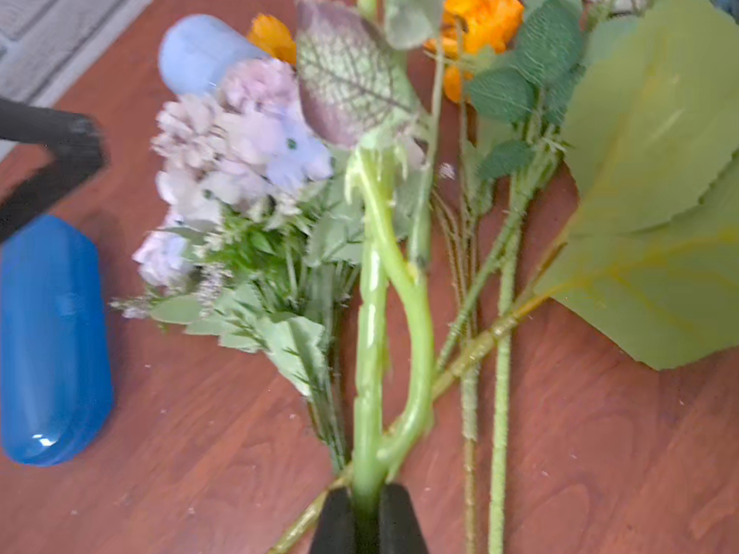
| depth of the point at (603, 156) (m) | 0.262 |
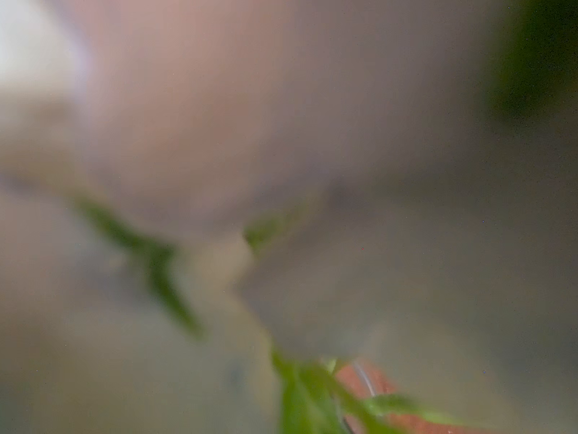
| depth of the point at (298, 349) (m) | 0.074 |
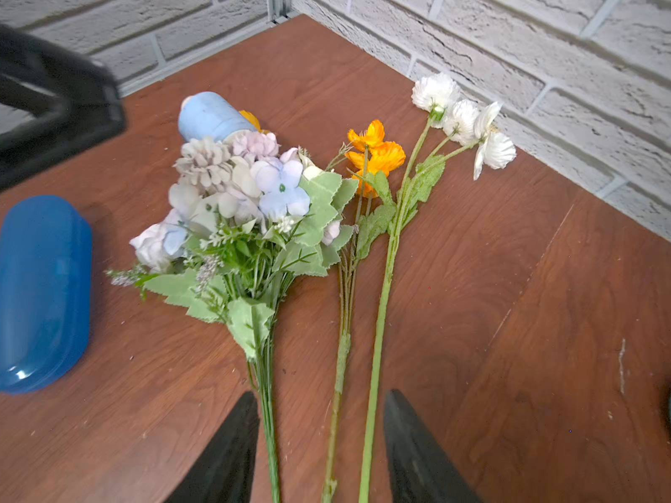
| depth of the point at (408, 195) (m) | 0.308 |
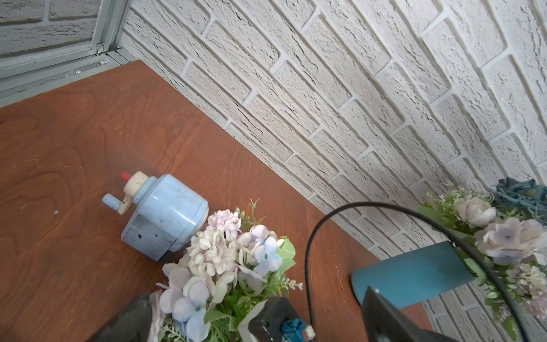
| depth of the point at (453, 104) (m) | 0.504 |
